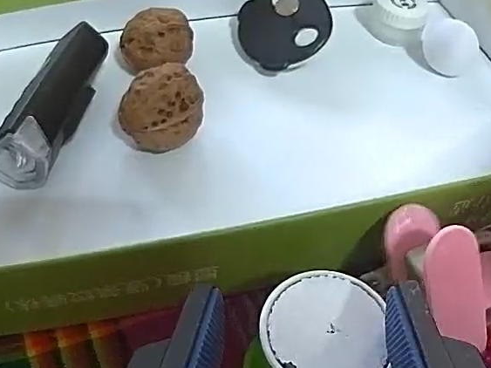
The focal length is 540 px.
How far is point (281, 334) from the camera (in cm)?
11.7
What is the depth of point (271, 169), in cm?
19.1
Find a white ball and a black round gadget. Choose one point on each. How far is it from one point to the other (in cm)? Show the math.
White ball: pixel (450, 48), depth ≈ 22.9 cm
Black round gadget: pixel (287, 22), depth ≈ 22.1 cm
Difference across the image ≈ 7.3 cm
Depth difference = 22.9 − 22.1 = 0.8 cm
Total distance = √(difference across the image² + depth difference²) = √(7.3² + 0.8²) = 7.3 cm
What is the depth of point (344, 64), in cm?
23.6
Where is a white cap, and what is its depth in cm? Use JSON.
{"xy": [398, 15], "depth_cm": 23.9}
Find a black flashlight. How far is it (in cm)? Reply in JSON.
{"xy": [47, 113], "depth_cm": 16.3}
